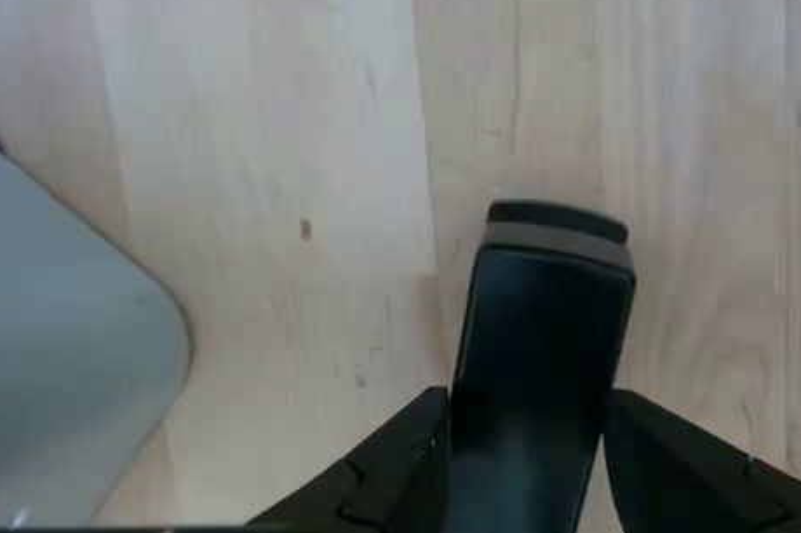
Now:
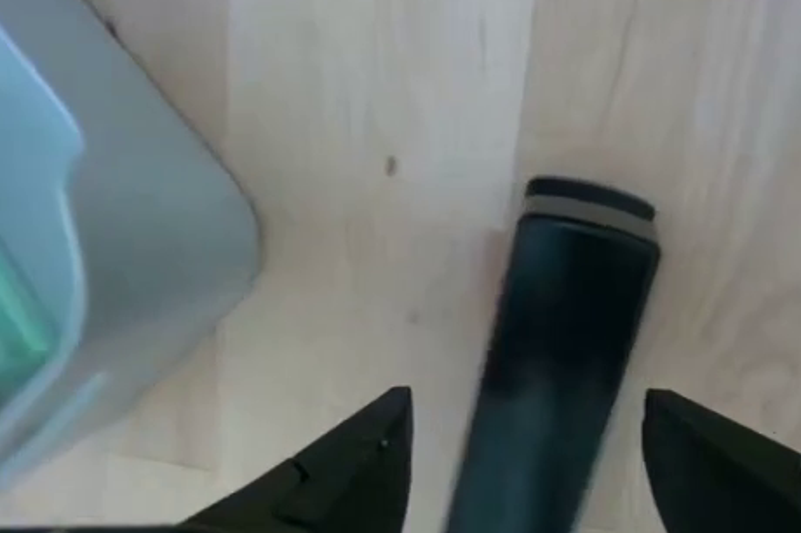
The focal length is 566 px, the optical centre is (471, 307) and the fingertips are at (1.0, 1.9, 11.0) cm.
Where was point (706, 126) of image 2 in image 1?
[618, 123]
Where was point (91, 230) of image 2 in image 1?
out of view
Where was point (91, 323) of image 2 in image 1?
out of view
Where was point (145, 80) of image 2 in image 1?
[34, 186]
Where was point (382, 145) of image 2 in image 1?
[291, 209]
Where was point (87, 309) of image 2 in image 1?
out of view
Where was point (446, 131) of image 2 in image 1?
[354, 182]
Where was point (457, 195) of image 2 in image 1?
[378, 246]
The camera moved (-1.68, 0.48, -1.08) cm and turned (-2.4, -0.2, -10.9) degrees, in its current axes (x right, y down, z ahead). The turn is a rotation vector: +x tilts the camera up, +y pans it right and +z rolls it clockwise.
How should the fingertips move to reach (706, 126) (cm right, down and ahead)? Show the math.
In image 1: (618, 123)
Lens distortion: small
Without the rotation = (618, 123) rotated by (2.4, 0.2, 10.9) degrees = (657, 128)
Shift in x = 657 - 706 = -49 px
Pixels from centre = 657 - 471 = 186 px
Depth = (focal length * move right - pixels from centre * move ahead) / shift = (566 * (-1.68) - 186 * (-1.08)) / (-49) = (-950.88 - (-200.88)) / (-49) = -750 / (-49) = 15.3 cm
Right of the camera = (x - centre x) * depth / focal length = (706 - 471) * 15.3 / 566 = 6.4 cm
Down from the camera = (y - centre y) * depth / focal length = (126 - 307) * 15.3 / 566 = -4.9 cm
Offset = (right, down, depth) - fingertips = (6.4, -4.9, 15.3) - (1.0, 1.9, 11.0) = (5.4, -6.8, 4.3) cm
Between the fingers? no
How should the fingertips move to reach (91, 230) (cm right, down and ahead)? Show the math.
In image 1: out of view, so can't triangulate
Depth ≈ 11.1 cm
Right of the camera = (x - centre x) * depth / focal length = (91 - 471) * 11.1 / 566 = -7.5 cm
Down from the camera = (y - centre y) * depth / focal length = (230 - 307) * 11.1 / 566 = -1.5 cm
Offset = (right, down, depth) - fingertips = (-7.5, -1.5, 11.1) - (1.0, 1.9, 11.0) = (-8.5, -3.4, 0.1) cm
Between the fingers? no
